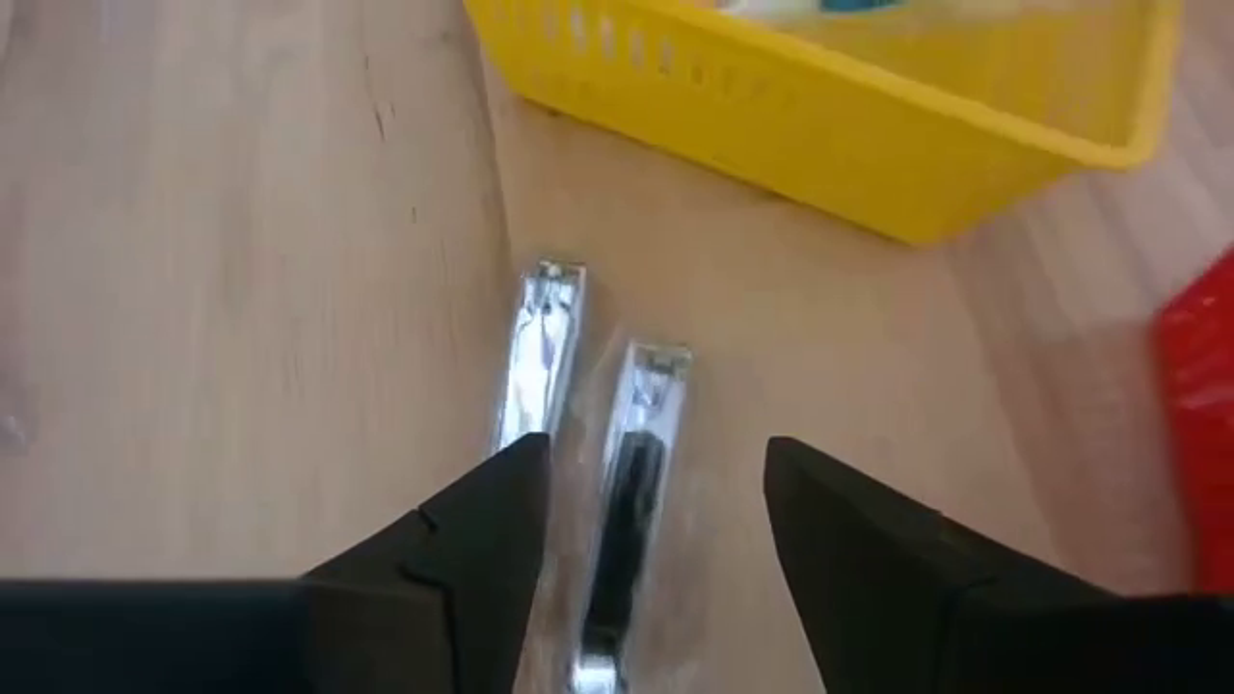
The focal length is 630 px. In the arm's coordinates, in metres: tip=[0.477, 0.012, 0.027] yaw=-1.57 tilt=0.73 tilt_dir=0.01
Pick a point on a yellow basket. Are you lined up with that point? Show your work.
Yellow basket: pixel (907, 126)
Going straight down, the gripper lands at: (660, 488)
Error right in the picture ~ 0.046 m
Error up in the picture ~ 0.062 m
Picture right, in the arm's axes = (cos(yaw), sin(yaw)) = (cos(-1.57), sin(-1.57)) = (0.001, -1.000)
Picture up, in the arm's axes = (-sin(yaw), cos(yaw)) = (1.000, 0.001)
Move = error right * picture right + error up * picture up = 0.046 * (0.001, -1.000) + 0.062 * (1.000, 0.001) = (0.062, -0.046) m
New position = tip + move = (0.477, 0.012) + (0.062, -0.046) = (0.539, -0.034) m
Length of the move = sqrt(0.062**2 + (-0.046)**2) = 0.077 m
Lined up (within 0.02 m)? 0.077 >= 0.02, so no
